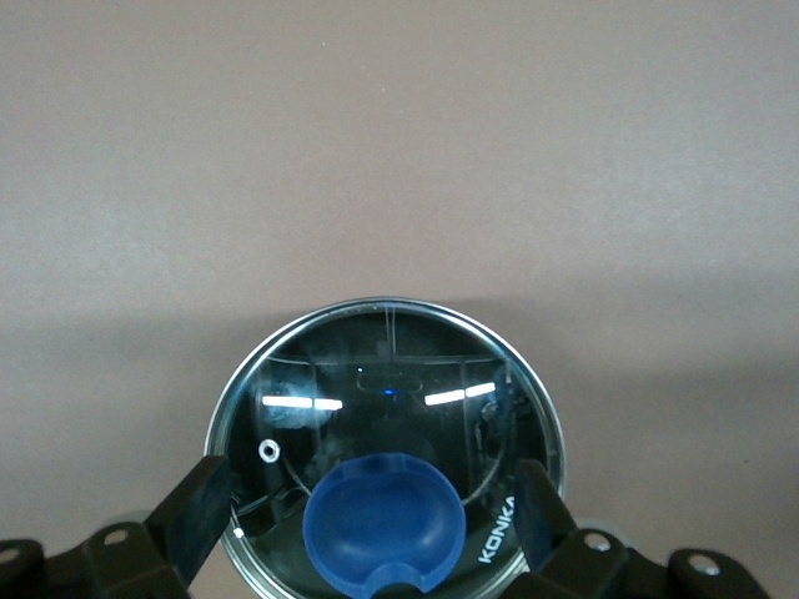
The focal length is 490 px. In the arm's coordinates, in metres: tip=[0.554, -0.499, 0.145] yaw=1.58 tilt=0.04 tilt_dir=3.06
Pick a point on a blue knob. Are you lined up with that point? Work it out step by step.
Blue knob: at (385, 519)
Where the gripper would land: (375, 470)
Error right in the image ≈ 0.004 m
Error up in the image ≈ -0.019 m
Image right, in the arm's axes = (cos(yaw), sin(yaw)) = (cos(1.58), sin(1.58)) = (-0.009, 1.000)
Image up, in the arm's axes = (-sin(yaw), cos(yaw)) = (-1.000, -0.009)
Move = error right × image right + error up × image up = 0.004 × (-0.009, 1.000) + (-0.019) × (-1.000, -0.009) = (0.019, 0.004) m
Goal = tip + move = (0.554, -0.499) + (0.019, 0.004) = (0.573, -0.495) m
Distance to move = √(0.019² + 0.004²) = 0.019 m
Lined up (within 0.02 m)? 0.019 < 0.02, so yes
